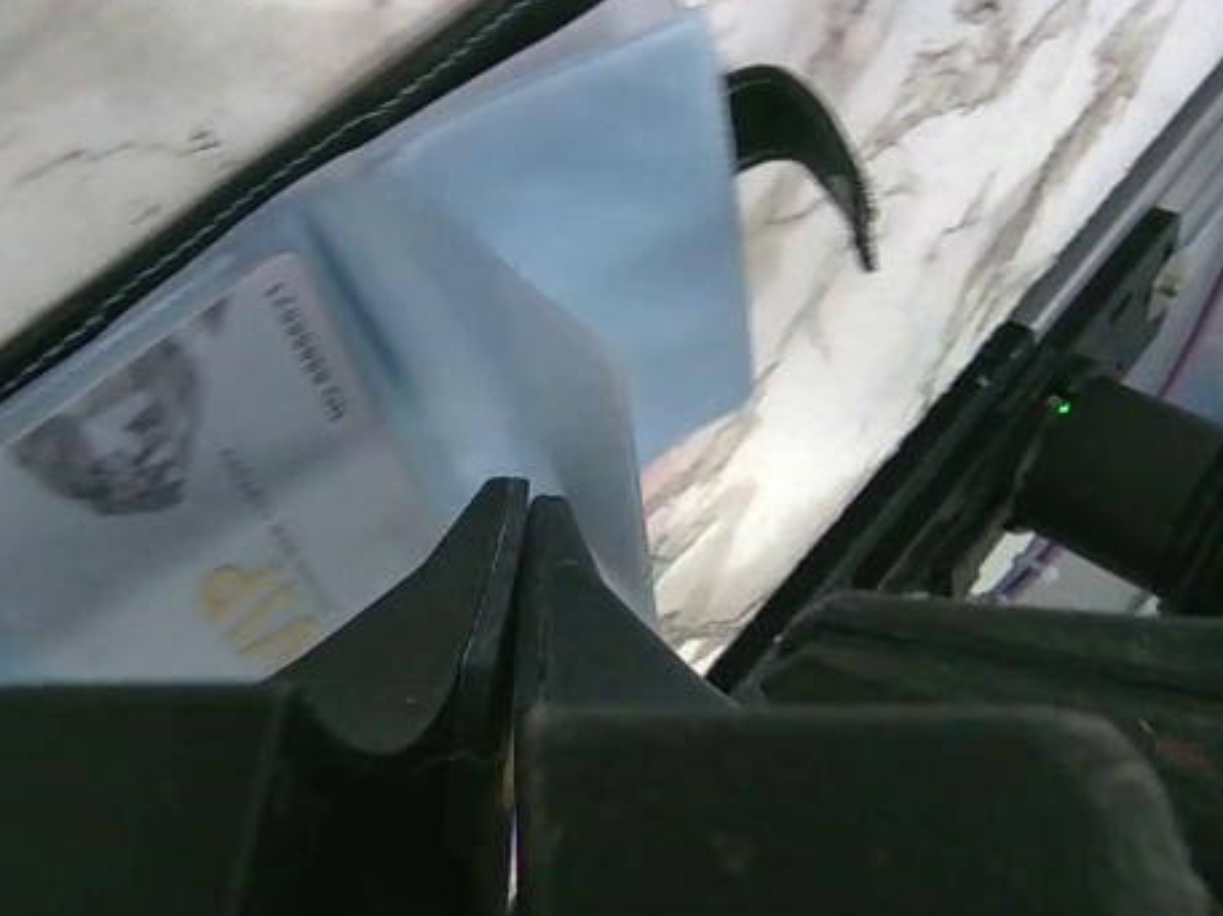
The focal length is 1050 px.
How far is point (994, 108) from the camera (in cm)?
27.2
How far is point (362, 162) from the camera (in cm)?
13.9
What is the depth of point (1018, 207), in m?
0.31
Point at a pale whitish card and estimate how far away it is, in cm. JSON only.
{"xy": [215, 507], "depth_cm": 14.1}
